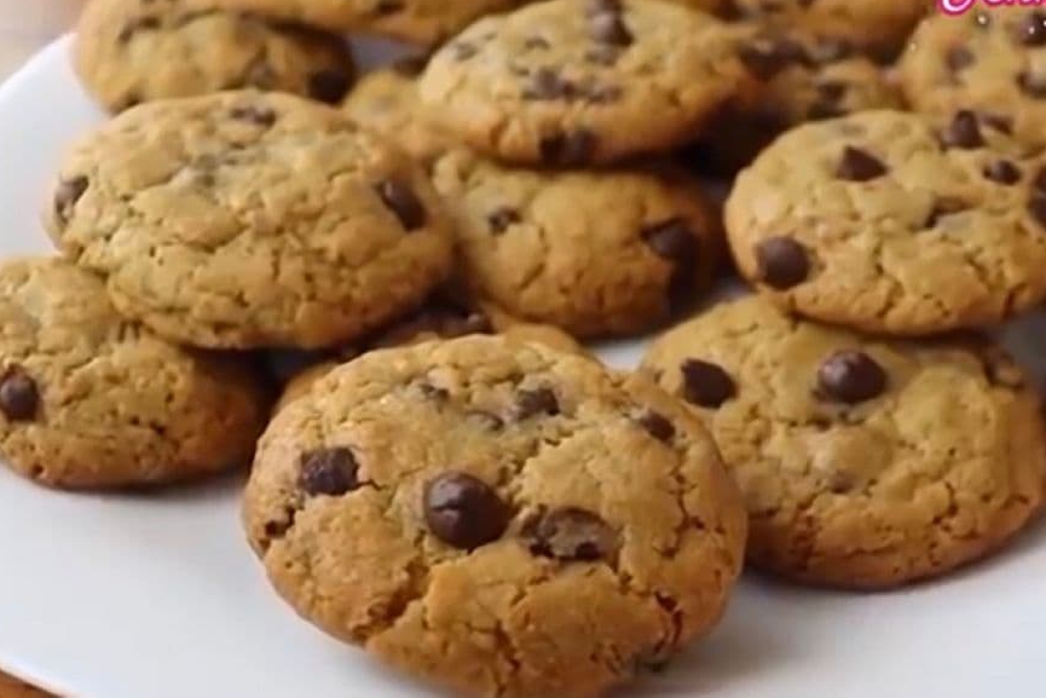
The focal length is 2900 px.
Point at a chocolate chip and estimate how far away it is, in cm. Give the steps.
Location: (571, 535)
Opposite edges: (524, 530), (617, 540)
Span in pixels = √((617 - 524)² + (540 - 530)²) = 94 px
Actual span ≈ 1.3 cm
Depth = focal length · actual span / span in pixels = 2900 · 1.3 / 94 = 40.1 cm
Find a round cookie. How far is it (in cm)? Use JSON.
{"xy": [861, 440], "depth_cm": 43.3}
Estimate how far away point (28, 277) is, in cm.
45.3
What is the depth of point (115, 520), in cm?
43.2
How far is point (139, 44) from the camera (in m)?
0.518
